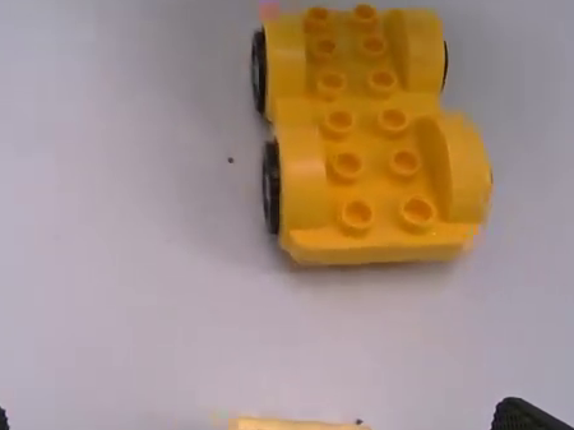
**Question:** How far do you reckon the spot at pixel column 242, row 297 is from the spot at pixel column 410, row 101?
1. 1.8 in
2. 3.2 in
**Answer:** 2.

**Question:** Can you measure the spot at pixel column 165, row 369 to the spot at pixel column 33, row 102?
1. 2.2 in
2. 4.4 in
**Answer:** 2.

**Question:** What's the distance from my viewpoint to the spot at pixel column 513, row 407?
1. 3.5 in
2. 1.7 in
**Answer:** 1.

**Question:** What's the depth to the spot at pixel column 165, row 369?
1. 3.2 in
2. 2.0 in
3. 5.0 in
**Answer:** 3.

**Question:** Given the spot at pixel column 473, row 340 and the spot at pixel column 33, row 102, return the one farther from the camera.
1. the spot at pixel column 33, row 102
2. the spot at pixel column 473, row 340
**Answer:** 1.

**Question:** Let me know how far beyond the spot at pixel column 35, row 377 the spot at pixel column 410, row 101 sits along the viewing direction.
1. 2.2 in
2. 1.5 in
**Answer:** 2.

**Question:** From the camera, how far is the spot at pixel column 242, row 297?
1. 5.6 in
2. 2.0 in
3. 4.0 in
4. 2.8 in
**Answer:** 1.

